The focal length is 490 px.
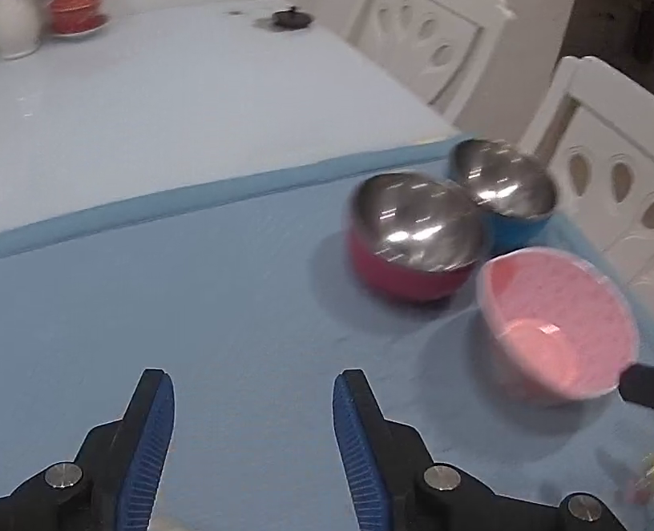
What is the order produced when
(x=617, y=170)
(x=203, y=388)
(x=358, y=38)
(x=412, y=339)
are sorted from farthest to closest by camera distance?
(x=358, y=38) → (x=617, y=170) → (x=412, y=339) → (x=203, y=388)

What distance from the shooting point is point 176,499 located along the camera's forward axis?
10.13 inches

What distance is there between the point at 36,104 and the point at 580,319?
663 millimetres

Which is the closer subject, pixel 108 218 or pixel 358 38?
pixel 108 218

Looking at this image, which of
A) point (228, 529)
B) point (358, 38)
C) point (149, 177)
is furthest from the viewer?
point (358, 38)

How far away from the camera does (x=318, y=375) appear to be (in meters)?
0.33

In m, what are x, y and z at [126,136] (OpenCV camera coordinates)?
(-0.221, -0.146, 0.504)

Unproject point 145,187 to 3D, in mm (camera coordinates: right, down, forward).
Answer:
(-173, -75, 446)

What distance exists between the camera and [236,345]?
339mm

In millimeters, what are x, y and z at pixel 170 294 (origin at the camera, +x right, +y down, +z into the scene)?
(-118, 22, 358)

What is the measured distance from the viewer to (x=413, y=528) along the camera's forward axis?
0.223ft

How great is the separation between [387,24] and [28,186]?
26.38 inches

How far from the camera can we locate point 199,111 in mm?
558

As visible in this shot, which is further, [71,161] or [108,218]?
[71,161]

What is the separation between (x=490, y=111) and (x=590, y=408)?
1357mm

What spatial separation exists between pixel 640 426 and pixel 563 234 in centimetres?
21.6

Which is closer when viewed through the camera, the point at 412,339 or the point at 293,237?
the point at 412,339

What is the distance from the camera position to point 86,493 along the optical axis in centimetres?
6.8

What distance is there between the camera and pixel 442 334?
1.221ft

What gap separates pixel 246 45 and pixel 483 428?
65.4 centimetres

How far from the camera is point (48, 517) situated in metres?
0.06

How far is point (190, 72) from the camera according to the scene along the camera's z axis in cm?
63.2

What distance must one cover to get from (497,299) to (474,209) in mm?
76
